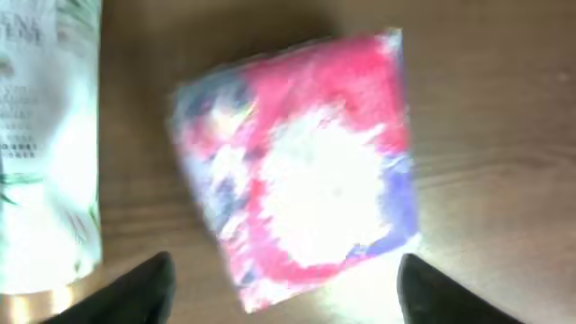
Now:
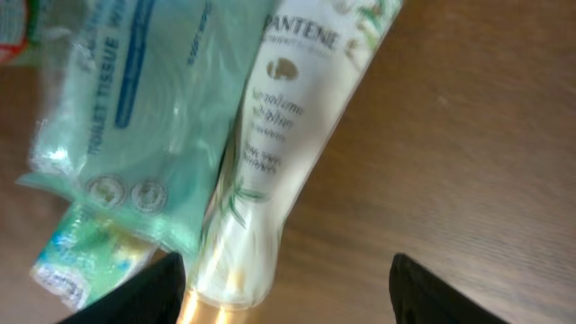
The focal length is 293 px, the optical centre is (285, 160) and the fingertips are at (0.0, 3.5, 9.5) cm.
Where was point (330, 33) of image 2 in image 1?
[32, 32]
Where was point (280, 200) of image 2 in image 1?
[61, 177]
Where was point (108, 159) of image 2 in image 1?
out of view
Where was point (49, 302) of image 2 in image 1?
out of view
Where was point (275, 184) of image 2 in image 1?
[43, 165]
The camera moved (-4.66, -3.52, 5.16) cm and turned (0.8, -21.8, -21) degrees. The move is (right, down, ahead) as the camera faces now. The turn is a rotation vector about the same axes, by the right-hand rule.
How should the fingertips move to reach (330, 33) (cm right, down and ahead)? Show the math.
Match in image 1: (32, 32)
Lens distortion: small
Corrected for the turn = (32, 32) rotated by (-0.8, 21.8, 21) degrees = (229, 10)
Shift in x = 229 − 330 = -101 px
Pixels from centre = 229 − 285 = -56 px
Depth = (focal length × move right − pixels from centre × move ahead) / shift = (293 × (-4.66) − (-56) × 5.16) / (-101) = (-1365.38 − (-288.96)) / (-101) = -1076.42 / (-101) = 10.7 cm
Right of the camera = (x − centre x) × depth / focal length = (330 − 285) × 10.7 / 293 = 1.6 cm
Down from the camera = (y − centre y) × depth / focal length = (33 − 160) × 10.7 / 293 = -4.6 cm
Offset = (right, down, depth) − fingertips = (1.6, -4.6, 10.7) − (0.0, 3.5, 9.5) = (1.6, -8.1, 1.2) cm
Is that point where the fingertips would close? no
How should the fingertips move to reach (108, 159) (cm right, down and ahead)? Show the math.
Match in image 1: out of view, so can't triangulate
Estimated depth ≈ 11.2 cm
Right of the camera = (x − centre x) × depth / focal length = (108 − 285) × 11.2 / 293 = -6.8 cm
Down from the camera = (y − centre y) × depth / focal length = (159 − 160) × 11.2 / 293 = 0.0 cm
Offset = (right, down, depth) − fingertips = (-6.8, 0.0, 11.2) − (0.0, 3.5, 9.5) = (-6.8, -3.5, 1.7) cm
Is that point where the fingertips would close? no
